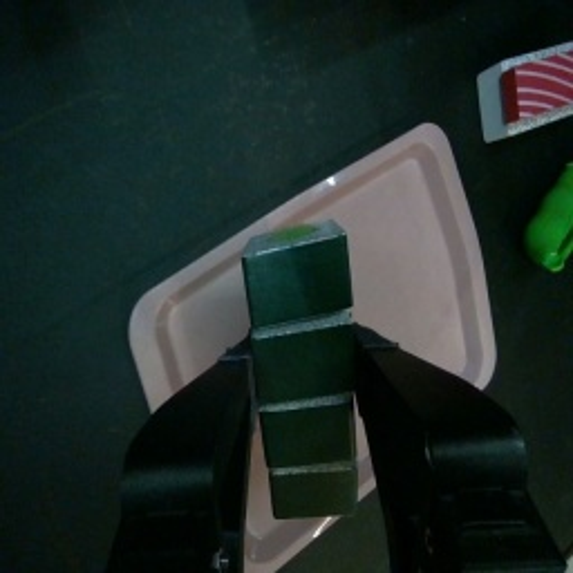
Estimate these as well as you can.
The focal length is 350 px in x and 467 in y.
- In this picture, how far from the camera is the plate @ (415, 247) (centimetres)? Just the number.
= 24
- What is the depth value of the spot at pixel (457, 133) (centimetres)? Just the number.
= 24
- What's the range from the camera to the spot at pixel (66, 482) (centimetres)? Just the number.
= 18
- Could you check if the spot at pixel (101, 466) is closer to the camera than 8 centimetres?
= Nope
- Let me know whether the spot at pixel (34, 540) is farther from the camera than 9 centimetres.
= Yep
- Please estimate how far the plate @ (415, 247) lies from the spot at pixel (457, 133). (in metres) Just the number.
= 0.07
